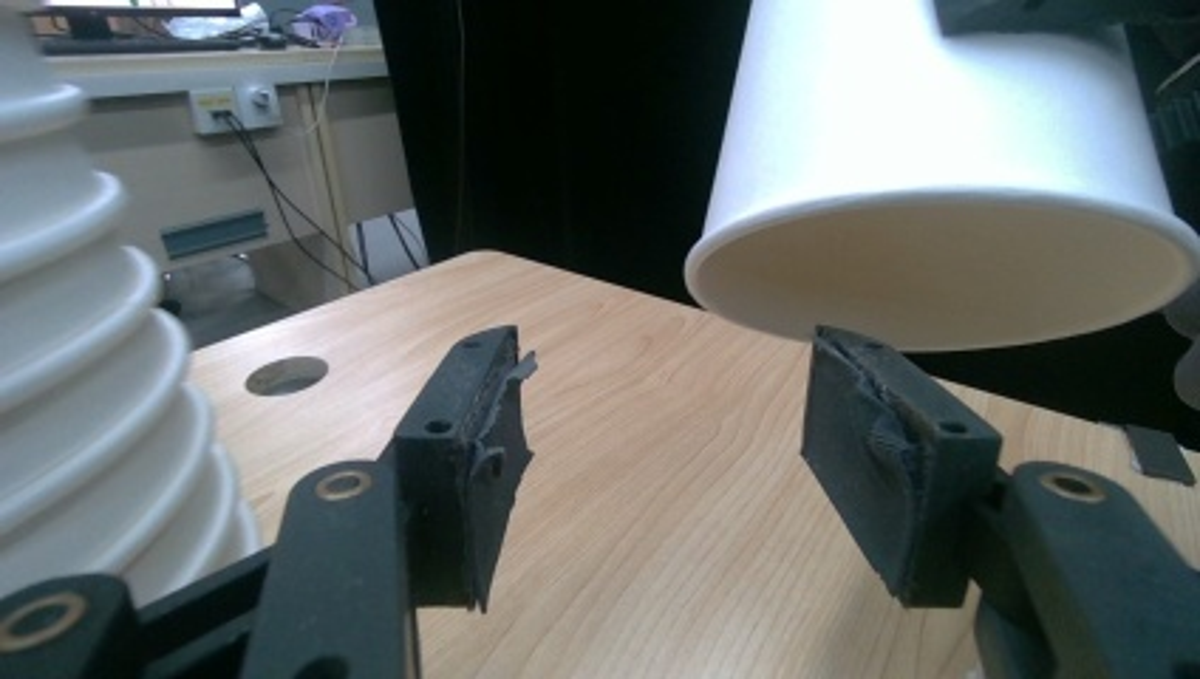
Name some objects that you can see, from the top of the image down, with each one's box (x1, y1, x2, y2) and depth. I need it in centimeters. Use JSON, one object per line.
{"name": "white cup stack", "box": [0, 0, 260, 603], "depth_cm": 8.2}
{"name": "black curtain", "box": [376, 0, 750, 300], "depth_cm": 123.8}
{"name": "white power socket", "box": [190, 85, 283, 136], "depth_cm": 130.6}

